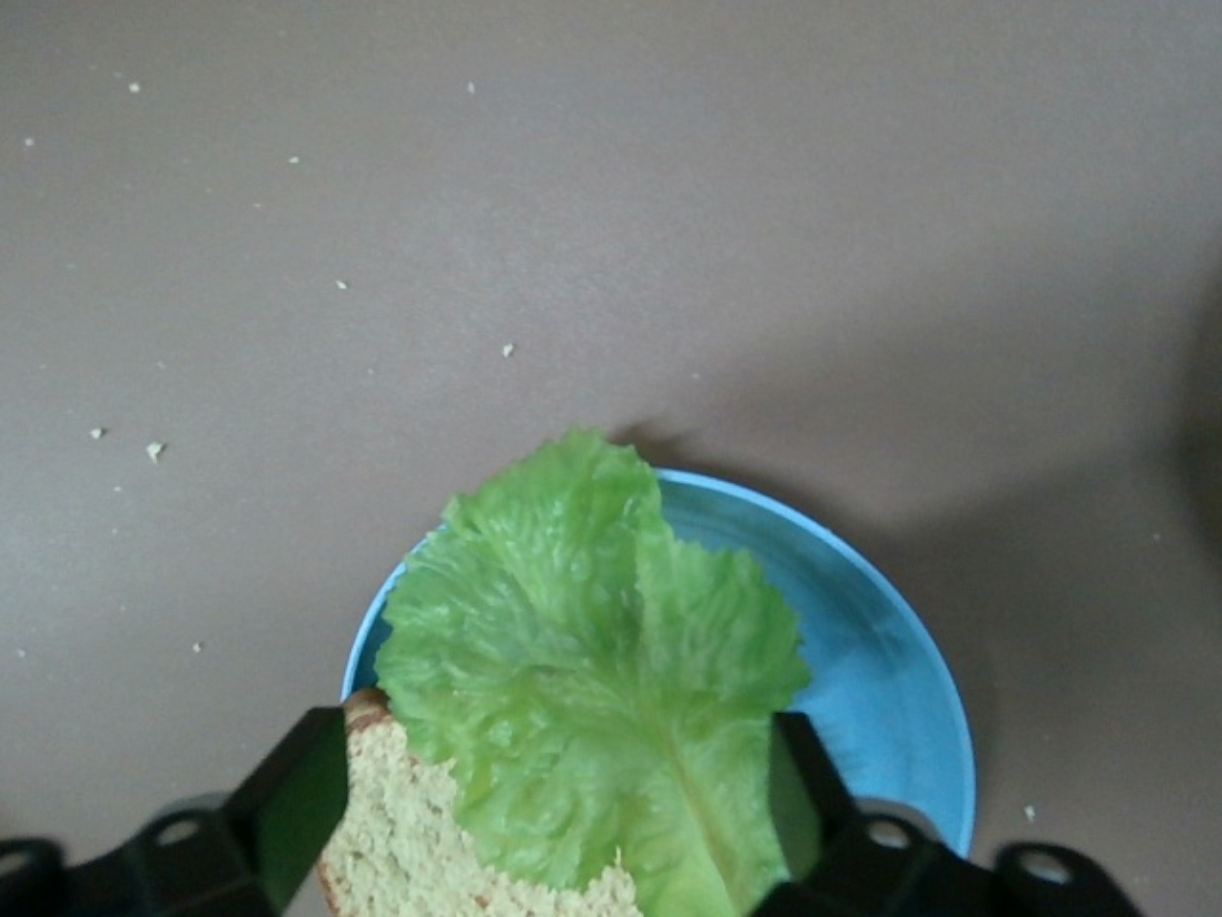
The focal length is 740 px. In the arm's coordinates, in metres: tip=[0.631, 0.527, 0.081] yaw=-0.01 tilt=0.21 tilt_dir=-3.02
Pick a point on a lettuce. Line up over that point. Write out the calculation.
Lettuce: at (590, 669)
Where the gripper would land: (567, 730)
Error right in the image ≈ 0.005 m
Error up in the image ≈ 0.014 m
Image right, in the arm's axes = (cos(yaw), sin(yaw)) = (cos(-0.01), sin(-0.01)) = (1.000, -0.010)
Image up, in the arm's axes = (-sin(yaw), cos(yaw)) = (0.010, 1.000)
Move = error right × image right + error up × image up = 0.005 × (1.000, -0.010) + 0.014 × (0.010, 1.000) = (0.005, 0.014) m
Target = tip + move = (0.631, 0.527) + (0.005, 0.014) = (0.636, 0.541) m
Length of the move = √(0.005² + 0.014²) = 0.015 m
Lined up to begin with (within 0.02 m)? 0.015 < 0.02, so yes
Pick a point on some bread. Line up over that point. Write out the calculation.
Bread: at (430, 841)
Where the gripper would land: (567, 730)
Error right in the image ≈ -0.049 m
Error up in the image ≈ -0.052 m
Image right, in the arm's axes = (cos(yaw), sin(yaw)) = (cos(-0.01), sin(-0.01)) = (1.000, -0.010)
Image up, in the arm's axes = (-sin(yaw), cos(yaw)) = (0.010, 1.000)
Move = error right × image right + error up × image up = -0.049 × (1.000, -0.010) + (-0.052) × (0.010, 1.000) = (-0.050, -0.052) m
Target = tip + move = (0.631, 0.527) + (-0.050, -0.052) = (0.581, 0.475) m
Length of the move = √((-0.050)² + (-0.052)²) = 0.072 m
Lined up to begin with (within 0.02 m)? 0.072 ≥ 0.02, so no
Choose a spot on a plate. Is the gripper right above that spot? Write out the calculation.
Plate: at (890, 669)
Where the gripper would land: (567, 730)
Error right in the image ≈ 0.080 m
Error up in the image ≈ -0.011 m (as if seen from straight overhead; perspective puts the point's pixel above the landing spot)
Image right, in the arm's axes = (cos(yaw), sin(yaw)) = (cos(-0.01), sin(-0.01)) = (1.000, -0.010)
Image up, in the arm's axes = (-sin(yaw), cos(yaw)) = (0.010, 1.000)
Move = error right × image right + error up × image up = 0.080 × (1.000, -0.010) + (-0.011) × (0.010, 1.000) = (0.080, -0.012) m
Target = tip + move = (0.631, 0.527) + (0.080, -0.012) = (0.711, 0.515) m
Length of the move = √(0.080² + (-0.012)²) = 0.081 m
Lined up (within 0.02 m)? 0.081 ≥ 0.02, so no
